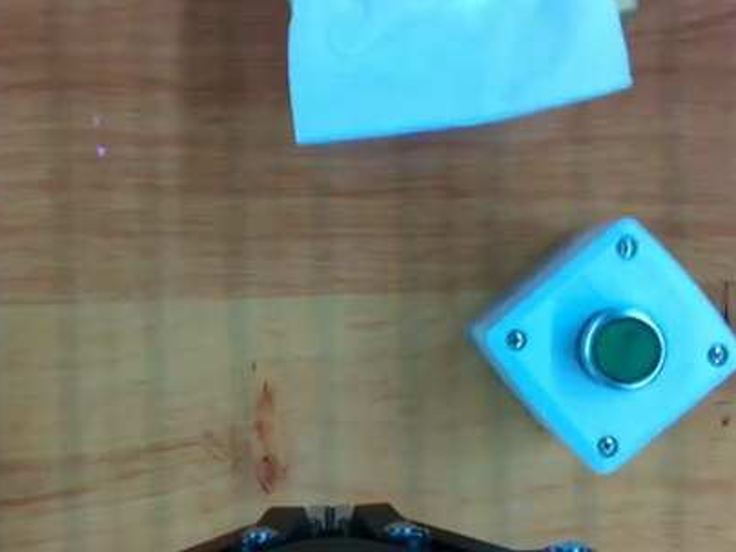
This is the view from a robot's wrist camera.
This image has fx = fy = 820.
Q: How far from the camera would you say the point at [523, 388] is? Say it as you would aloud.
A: Three hundred thirteen millimetres
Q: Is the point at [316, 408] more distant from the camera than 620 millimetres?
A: No
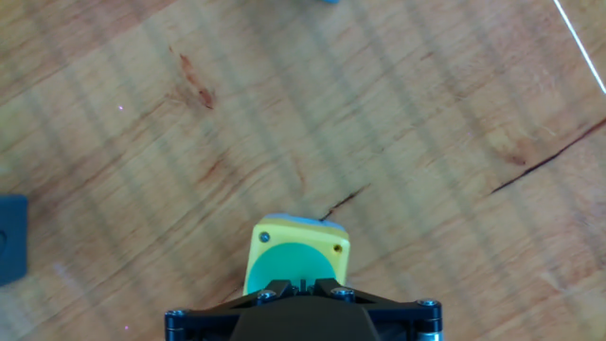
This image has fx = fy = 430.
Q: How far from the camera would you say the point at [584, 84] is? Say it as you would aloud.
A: Three hundred sixty-one millimetres
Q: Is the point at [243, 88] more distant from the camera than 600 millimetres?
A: No
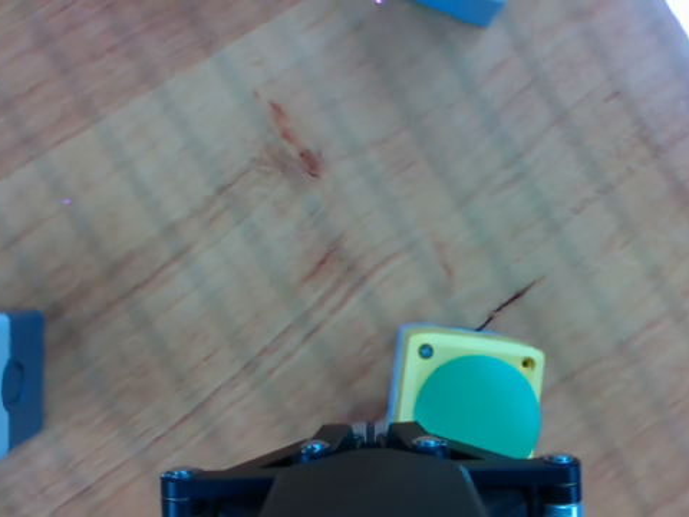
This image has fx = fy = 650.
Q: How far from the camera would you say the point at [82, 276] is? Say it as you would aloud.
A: Three hundred eighty-eight millimetres
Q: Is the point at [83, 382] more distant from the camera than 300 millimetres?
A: Yes
